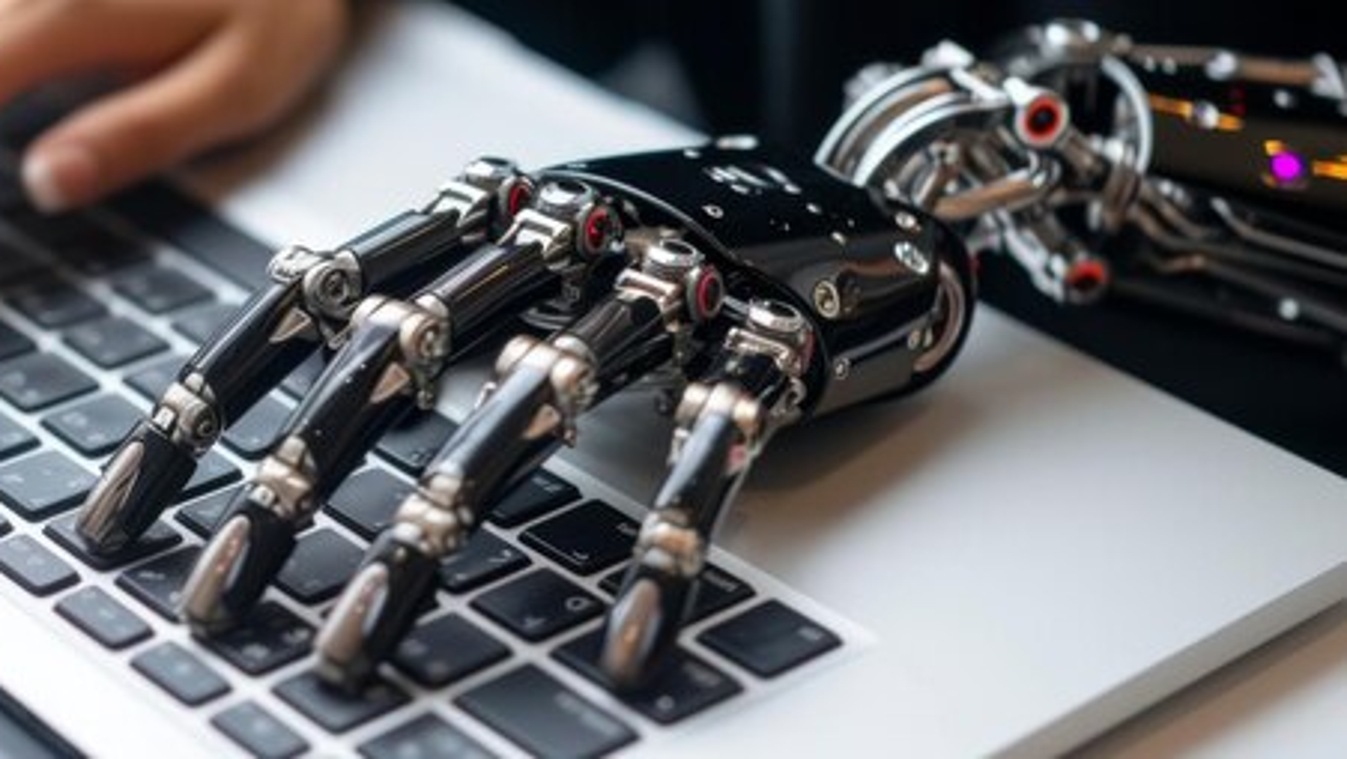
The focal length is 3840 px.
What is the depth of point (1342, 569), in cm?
37.2
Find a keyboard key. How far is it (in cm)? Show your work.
Position in the image: (661, 691)
Edges: (557, 655), (742, 691)
Size in the image = √((742 − 557)² + (691 − 655)²) = 188 px
Actual size ≈ 1.7 cm
Depth = focal length × actual size ÷ size in the image = 3840 × 1.7 ÷ 188 = 34.7 cm
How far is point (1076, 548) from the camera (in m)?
0.372
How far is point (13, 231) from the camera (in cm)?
43.9
